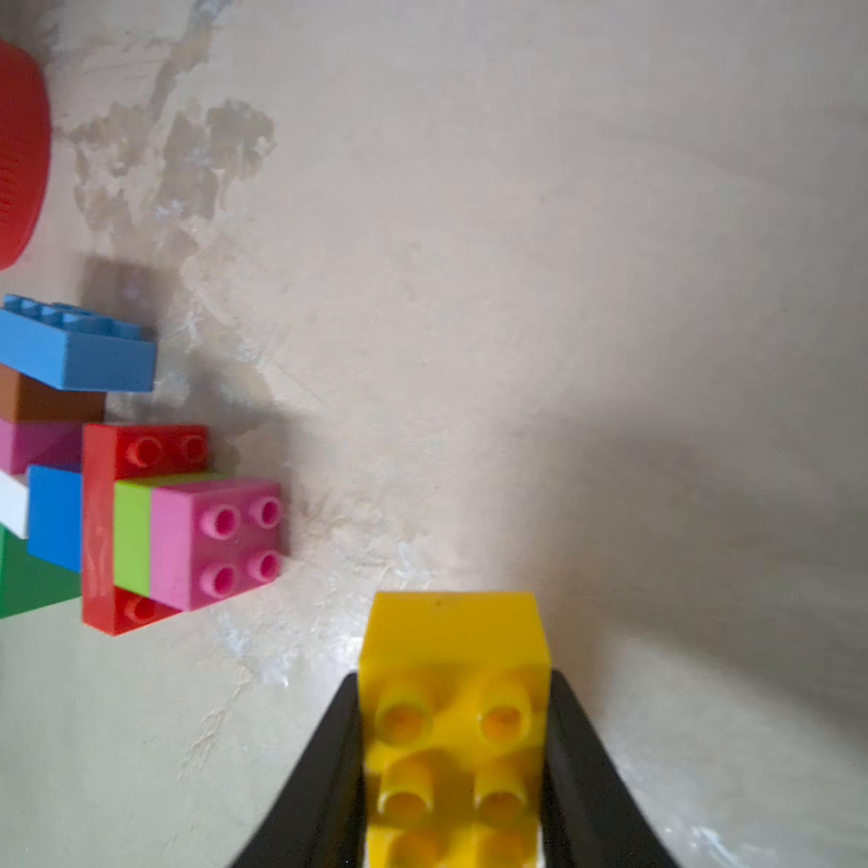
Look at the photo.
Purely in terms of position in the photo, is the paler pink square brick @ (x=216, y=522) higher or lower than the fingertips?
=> In the photo, the paler pink square brick @ (x=216, y=522) appears higher than the fingertips.
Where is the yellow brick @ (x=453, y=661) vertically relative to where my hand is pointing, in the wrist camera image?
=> That's 0.9 inches up, gripper frame.
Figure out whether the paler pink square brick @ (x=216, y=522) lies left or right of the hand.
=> I'd say left.
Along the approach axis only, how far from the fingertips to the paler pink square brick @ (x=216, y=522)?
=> 2.2 inches along the approach axis.
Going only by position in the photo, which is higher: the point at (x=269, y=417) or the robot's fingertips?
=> In the photo, the point at (x=269, y=417) appears higher than the robot's fingertips.
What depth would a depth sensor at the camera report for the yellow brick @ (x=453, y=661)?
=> Close to 3.0 inches.
